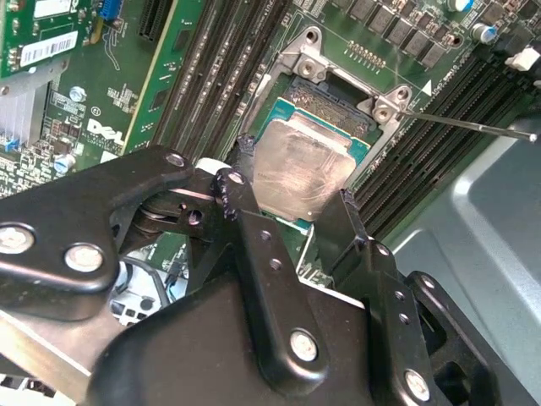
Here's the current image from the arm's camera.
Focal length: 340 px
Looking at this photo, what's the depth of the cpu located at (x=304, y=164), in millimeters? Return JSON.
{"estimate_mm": 142}
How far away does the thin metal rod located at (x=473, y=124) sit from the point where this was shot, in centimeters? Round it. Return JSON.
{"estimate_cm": 13}
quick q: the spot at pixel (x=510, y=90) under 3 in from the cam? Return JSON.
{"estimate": false}
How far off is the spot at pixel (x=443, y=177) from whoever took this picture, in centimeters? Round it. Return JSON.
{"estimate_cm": 20}
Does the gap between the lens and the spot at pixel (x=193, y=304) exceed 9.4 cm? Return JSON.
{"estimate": false}
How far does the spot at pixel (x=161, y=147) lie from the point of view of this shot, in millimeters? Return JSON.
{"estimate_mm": 106}
